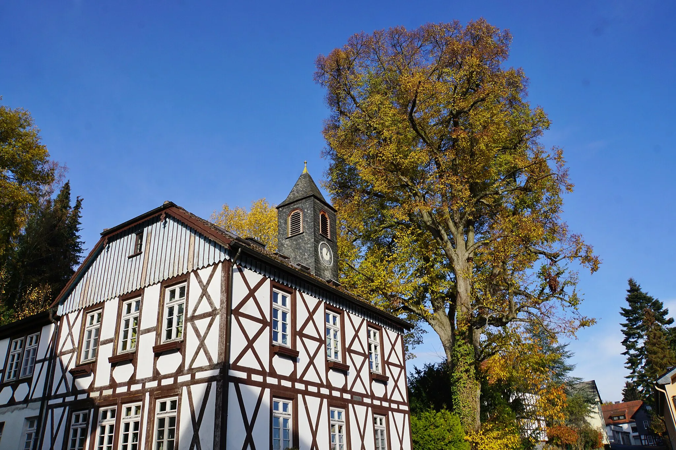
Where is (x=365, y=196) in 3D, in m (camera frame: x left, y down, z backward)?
(-1.45, -1.48, -26.59)

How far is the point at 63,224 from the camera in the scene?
35031mm

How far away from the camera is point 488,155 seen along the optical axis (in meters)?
22.2

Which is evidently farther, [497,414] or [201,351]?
[497,414]

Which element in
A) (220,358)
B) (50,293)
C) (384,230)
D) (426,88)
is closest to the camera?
(220,358)

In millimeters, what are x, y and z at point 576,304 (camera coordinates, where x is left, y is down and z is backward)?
(-9535, 3189, -20375)

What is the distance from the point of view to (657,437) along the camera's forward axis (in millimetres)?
57156

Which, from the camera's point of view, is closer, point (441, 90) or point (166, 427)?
point (166, 427)

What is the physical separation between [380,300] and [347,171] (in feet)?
24.4

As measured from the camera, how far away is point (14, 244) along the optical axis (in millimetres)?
28250

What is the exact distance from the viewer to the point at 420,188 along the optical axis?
2366 cm

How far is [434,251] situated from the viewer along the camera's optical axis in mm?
24141

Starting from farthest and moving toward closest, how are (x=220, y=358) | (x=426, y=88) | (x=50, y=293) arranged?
1. (x=50, y=293)
2. (x=426, y=88)
3. (x=220, y=358)

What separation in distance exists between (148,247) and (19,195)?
12.6 metres

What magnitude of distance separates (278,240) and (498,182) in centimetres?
1063

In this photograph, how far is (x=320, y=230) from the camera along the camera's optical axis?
21.9 metres

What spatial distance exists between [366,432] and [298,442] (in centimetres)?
398

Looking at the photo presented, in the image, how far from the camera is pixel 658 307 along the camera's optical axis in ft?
181

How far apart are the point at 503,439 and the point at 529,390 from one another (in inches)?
522

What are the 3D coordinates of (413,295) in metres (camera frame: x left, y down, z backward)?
(-3.47, 3.26, -23.41)

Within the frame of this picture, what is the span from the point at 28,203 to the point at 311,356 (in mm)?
18287

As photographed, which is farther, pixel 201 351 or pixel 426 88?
pixel 426 88

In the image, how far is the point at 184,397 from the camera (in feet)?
39.8
